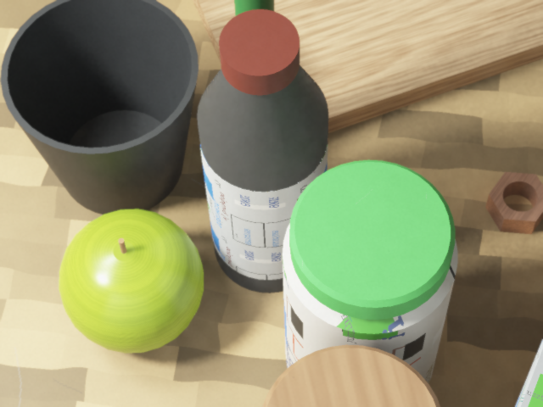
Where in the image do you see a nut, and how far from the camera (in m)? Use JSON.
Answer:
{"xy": [509, 215], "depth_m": 0.629}

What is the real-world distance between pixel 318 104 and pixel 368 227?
6.0 centimetres

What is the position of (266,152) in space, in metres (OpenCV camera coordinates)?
(-0.002, -0.020, 0.520)

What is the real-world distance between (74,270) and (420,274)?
6.54 inches

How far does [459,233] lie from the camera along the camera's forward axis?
64.0 cm

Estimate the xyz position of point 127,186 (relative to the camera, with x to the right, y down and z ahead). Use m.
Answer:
(-0.066, -0.008, 0.612)

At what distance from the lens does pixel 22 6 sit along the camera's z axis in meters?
0.710

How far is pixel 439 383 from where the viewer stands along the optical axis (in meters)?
0.604

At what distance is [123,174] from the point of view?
0.597 metres

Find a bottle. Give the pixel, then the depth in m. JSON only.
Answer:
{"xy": [259, 145], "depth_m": 0.518}

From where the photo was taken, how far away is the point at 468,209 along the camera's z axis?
0.646m

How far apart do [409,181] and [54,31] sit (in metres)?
0.201

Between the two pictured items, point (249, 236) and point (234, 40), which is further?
point (249, 236)

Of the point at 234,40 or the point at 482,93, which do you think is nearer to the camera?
the point at 234,40

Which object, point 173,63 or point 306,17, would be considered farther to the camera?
point 306,17

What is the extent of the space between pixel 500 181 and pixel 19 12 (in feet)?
0.883

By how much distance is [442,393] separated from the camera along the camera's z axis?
0.602m

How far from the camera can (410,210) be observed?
50.1 cm

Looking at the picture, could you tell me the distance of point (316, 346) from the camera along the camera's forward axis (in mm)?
529
